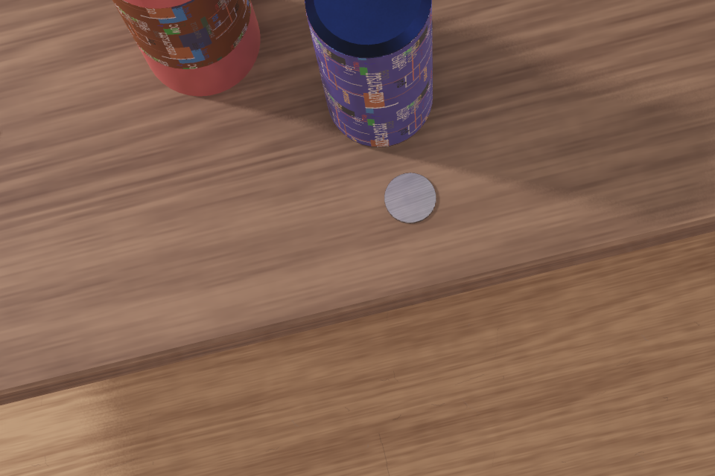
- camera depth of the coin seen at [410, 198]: 71 centimeters.
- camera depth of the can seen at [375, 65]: 60 centimeters.
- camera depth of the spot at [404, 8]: 59 centimeters.
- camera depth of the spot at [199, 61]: 69 centimeters.
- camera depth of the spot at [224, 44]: 68 centimeters.
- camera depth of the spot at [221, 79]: 72 centimeters.
